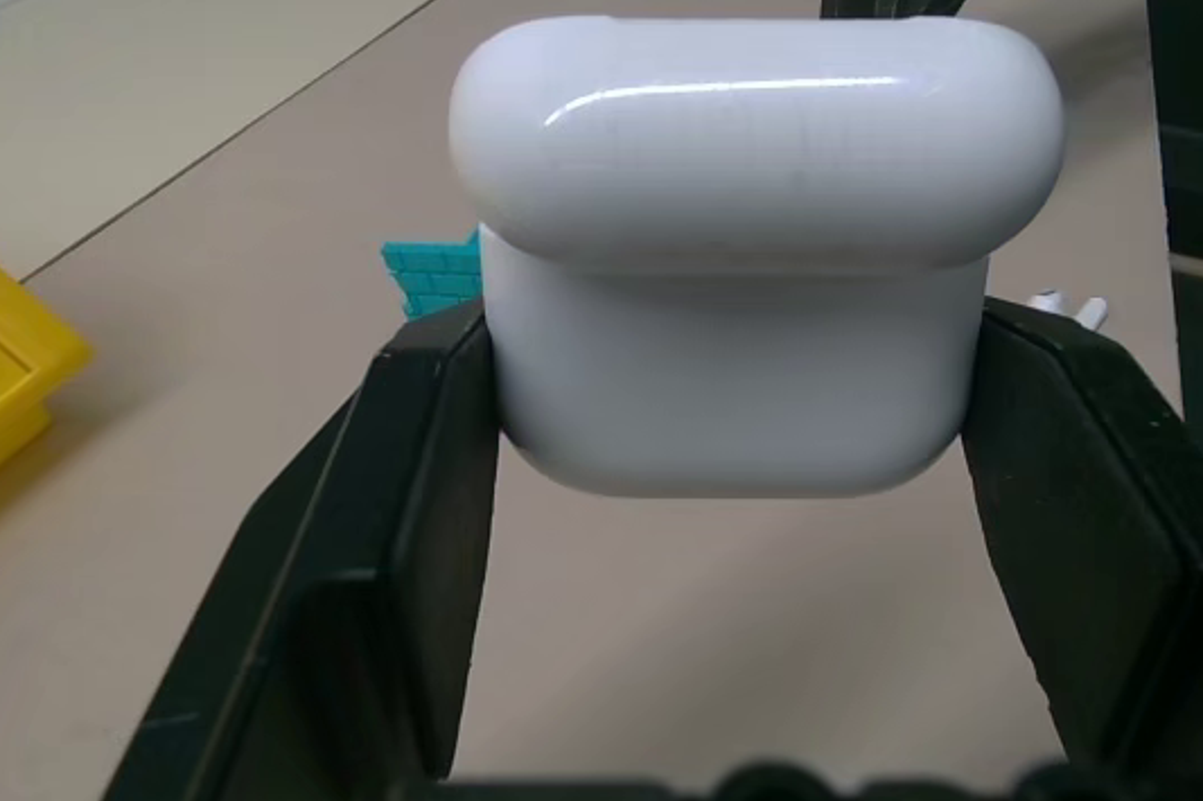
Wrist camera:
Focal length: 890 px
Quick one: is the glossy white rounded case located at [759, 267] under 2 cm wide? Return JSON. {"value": false}
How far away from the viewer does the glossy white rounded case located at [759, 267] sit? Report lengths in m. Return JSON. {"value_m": 0.073}
